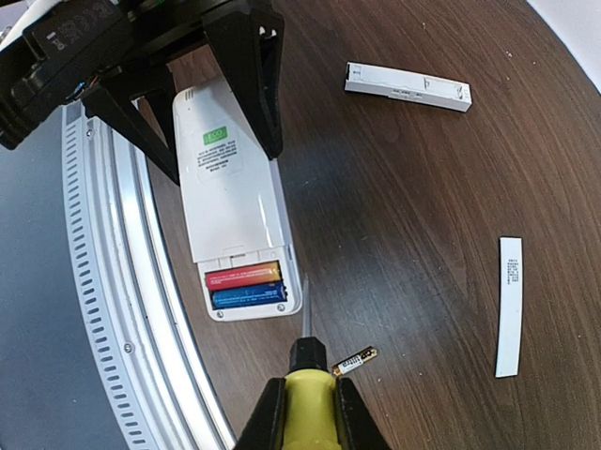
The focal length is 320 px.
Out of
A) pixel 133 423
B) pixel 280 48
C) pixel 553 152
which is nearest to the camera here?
pixel 280 48

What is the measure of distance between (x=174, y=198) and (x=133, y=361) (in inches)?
7.14

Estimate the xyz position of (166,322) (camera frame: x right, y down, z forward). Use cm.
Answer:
(-14.0, 10.0, 29.1)

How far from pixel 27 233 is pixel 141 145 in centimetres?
33.4

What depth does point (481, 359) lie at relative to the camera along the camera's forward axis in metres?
0.274

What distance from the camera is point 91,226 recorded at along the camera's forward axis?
315mm

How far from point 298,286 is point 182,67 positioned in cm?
35.3

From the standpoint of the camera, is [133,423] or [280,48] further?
[133,423]

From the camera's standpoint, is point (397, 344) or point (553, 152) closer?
point (397, 344)

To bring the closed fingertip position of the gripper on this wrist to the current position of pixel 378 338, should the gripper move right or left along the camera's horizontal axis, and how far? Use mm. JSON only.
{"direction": "right", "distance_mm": 69}

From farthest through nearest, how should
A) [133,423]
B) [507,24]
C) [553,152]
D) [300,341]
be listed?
[507,24], [553,152], [133,423], [300,341]

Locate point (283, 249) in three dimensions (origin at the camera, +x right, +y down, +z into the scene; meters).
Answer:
(-0.011, 0.013, 0.154)

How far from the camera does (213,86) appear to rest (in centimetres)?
16.1

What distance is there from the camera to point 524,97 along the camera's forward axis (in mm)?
348

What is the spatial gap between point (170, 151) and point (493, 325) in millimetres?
332

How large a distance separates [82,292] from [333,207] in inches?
11.78

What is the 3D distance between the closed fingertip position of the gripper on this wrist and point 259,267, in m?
0.076

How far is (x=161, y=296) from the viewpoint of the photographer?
29.7 cm

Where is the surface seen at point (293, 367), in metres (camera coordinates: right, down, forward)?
(-0.004, 0.047, 0.096)

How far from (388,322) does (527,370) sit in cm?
18.2

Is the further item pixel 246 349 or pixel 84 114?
pixel 84 114

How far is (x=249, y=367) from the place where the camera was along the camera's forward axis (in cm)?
28.0

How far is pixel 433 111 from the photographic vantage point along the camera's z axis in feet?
1.119

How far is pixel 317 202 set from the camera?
0.317m

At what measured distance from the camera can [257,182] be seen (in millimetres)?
155

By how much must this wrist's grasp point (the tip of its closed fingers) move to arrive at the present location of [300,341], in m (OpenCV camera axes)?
(-0.003, -0.011, 0.018)

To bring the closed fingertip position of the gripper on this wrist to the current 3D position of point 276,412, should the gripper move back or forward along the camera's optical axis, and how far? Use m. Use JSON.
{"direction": "back", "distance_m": 0.024}
